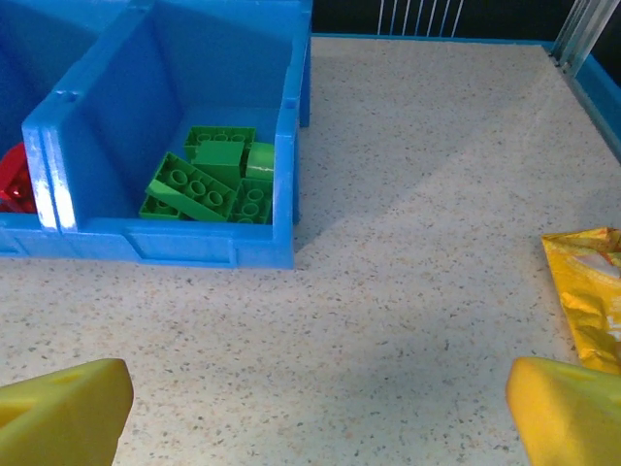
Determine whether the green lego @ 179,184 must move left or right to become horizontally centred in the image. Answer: Right
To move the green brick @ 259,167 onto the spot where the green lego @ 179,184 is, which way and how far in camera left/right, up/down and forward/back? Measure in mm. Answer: Left: 56 millimeters, down: 20 millimeters and back: 35 millimeters
